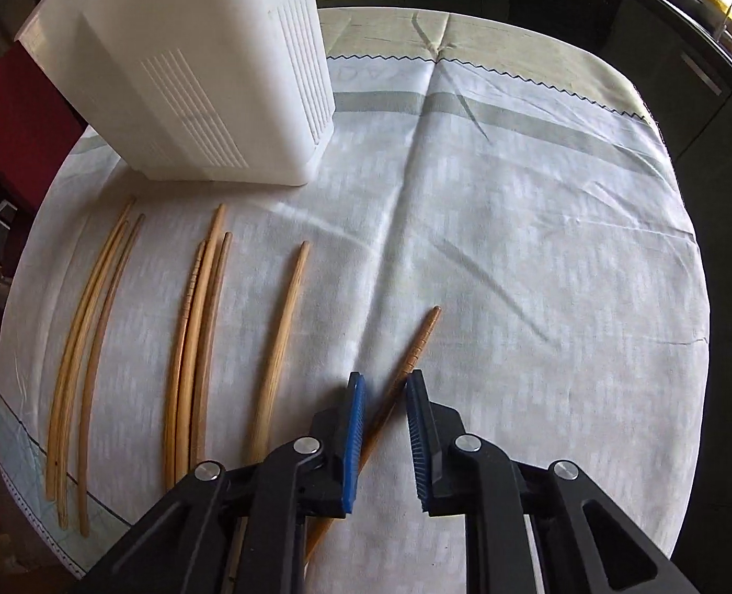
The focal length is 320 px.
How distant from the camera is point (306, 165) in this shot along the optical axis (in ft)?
0.49

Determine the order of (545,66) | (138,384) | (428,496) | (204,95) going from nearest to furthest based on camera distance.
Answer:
(428,496) → (204,95) → (138,384) → (545,66)

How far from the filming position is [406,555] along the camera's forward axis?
10.4 cm

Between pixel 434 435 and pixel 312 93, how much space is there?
144 mm

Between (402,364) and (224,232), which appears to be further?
(224,232)

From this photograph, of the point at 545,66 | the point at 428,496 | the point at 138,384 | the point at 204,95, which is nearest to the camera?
the point at 428,496

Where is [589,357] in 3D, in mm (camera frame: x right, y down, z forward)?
(104, 28, 122)

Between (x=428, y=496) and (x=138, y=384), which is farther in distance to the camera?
(x=138, y=384)

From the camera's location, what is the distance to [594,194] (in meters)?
0.15

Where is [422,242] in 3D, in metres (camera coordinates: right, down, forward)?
(0.026, -0.025, 0.145)

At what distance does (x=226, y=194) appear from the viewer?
166 mm

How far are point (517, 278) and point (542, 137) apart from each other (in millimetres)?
104

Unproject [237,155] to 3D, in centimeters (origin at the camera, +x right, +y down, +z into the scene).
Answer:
(-6.4, -6.9, 13.9)

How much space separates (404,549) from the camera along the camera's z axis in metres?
0.10

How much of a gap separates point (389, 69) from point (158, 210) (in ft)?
0.61

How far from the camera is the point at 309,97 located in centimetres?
12.2

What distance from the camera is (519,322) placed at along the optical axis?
13.0cm

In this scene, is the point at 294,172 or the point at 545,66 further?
the point at 545,66

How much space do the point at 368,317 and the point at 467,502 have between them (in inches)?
3.44

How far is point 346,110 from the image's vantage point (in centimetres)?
17.8

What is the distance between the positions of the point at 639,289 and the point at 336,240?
0.538 ft

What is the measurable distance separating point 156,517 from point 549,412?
0.474 feet

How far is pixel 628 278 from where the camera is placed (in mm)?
130
